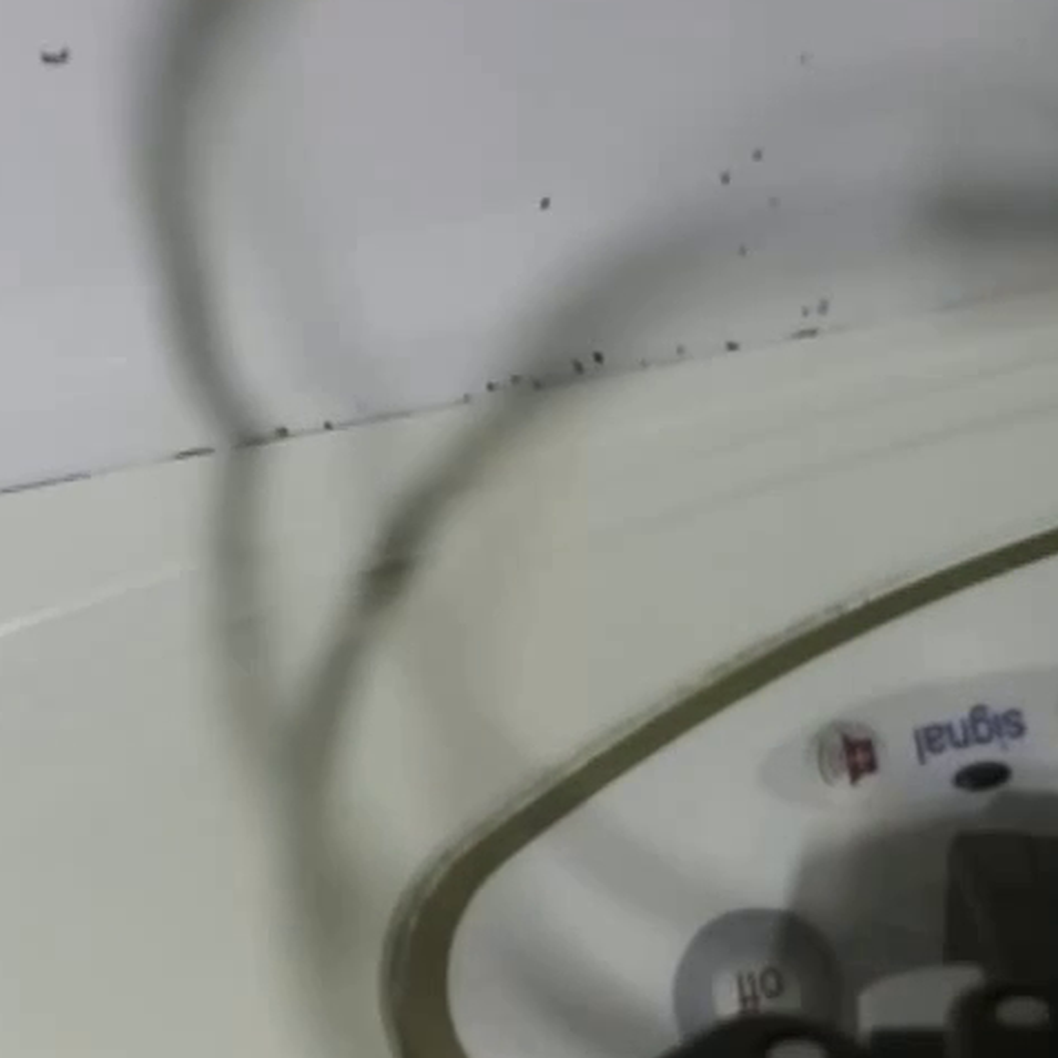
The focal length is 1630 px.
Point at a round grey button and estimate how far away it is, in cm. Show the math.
Location: (755, 959)
Edges: (674, 976), (835, 961)
Span in the image = √((835 − 674)² + (976 − 961)²) = 162 px
Physical span ≈ 1.8 cm
Distance = focal length × physical span / span in the image = 1630 × 1.8 / 162 = 18.1 cm
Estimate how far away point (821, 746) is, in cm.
18.4
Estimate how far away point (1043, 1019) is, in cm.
12.5
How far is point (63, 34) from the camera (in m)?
0.165
